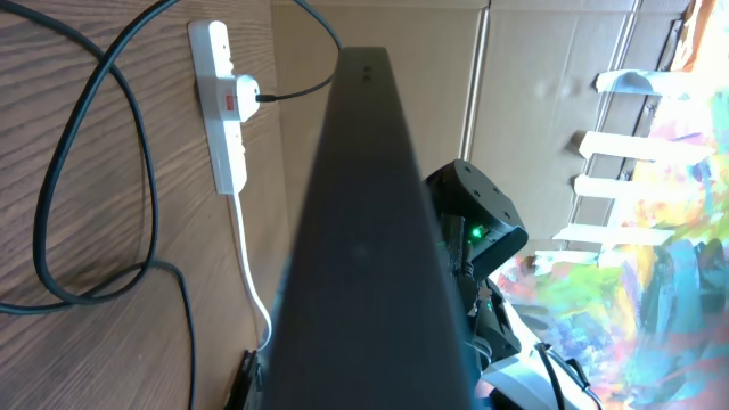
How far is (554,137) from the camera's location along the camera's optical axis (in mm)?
890

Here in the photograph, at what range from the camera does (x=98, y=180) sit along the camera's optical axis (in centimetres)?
26.3

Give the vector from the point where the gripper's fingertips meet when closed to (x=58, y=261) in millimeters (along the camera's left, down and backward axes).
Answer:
(192, 1, -135)

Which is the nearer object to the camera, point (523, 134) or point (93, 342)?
point (93, 342)

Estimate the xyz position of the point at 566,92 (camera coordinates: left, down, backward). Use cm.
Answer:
(-46.2, -25.9, -84.4)

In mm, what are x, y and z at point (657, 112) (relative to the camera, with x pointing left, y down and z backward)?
(-696, -223, -872)

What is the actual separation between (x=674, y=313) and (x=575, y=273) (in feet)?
1.258

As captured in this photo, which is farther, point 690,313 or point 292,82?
point 690,313

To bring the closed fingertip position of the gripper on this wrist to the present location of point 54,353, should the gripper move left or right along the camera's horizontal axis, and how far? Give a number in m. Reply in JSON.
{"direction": "left", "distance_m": 0.192}

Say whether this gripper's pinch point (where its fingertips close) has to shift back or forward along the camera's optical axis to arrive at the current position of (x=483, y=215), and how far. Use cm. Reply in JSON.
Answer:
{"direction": "forward", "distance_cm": 12.3}

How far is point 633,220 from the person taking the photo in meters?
1.003

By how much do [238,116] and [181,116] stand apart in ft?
0.203

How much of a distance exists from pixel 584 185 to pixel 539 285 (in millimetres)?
327

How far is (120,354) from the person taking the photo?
0.950 ft

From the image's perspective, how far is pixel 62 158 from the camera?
0.537 ft

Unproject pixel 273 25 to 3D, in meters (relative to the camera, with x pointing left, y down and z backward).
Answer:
(0.191, -0.376, -0.769)

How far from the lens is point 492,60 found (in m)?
0.810

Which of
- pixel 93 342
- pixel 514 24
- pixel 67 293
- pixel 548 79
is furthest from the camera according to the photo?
pixel 548 79

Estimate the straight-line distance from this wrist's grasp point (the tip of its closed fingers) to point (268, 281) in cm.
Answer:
68.3

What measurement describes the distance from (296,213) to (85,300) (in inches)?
28.25

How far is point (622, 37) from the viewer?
795 mm

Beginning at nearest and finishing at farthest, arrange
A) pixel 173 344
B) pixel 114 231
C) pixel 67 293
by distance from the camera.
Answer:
pixel 67 293
pixel 114 231
pixel 173 344

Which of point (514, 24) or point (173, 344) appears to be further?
point (514, 24)

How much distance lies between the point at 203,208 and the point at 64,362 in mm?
225

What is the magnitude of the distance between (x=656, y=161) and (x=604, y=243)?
9.88 inches

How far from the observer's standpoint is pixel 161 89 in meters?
0.346

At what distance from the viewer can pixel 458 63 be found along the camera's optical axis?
0.810m
